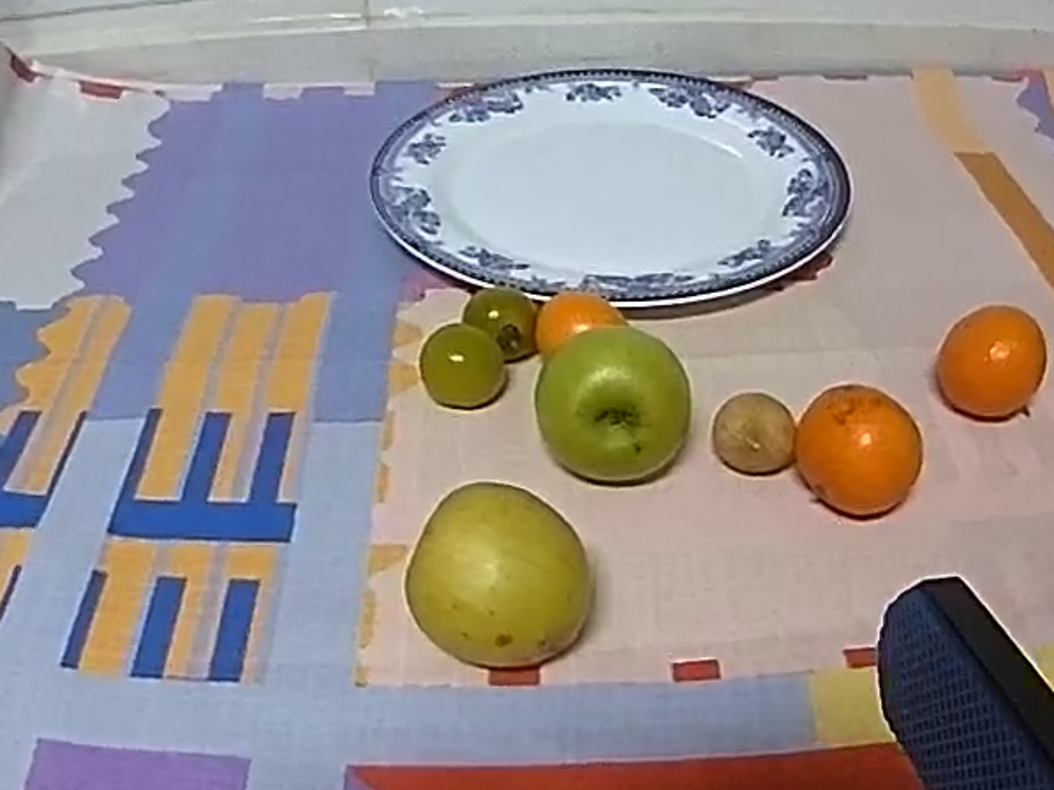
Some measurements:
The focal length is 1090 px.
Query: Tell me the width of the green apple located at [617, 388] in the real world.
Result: ~4.8 centimetres
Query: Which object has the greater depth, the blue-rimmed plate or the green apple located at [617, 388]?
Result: The blue-rimmed plate
